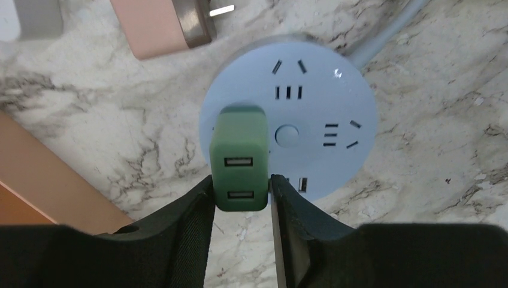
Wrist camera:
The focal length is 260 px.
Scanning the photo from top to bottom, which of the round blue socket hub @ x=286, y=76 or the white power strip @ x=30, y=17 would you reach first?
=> the white power strip
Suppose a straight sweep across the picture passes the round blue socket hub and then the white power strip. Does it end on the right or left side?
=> left
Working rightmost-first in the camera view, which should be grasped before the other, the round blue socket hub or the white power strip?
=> the round blue socket hub
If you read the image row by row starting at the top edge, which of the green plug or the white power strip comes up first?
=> the white power strip
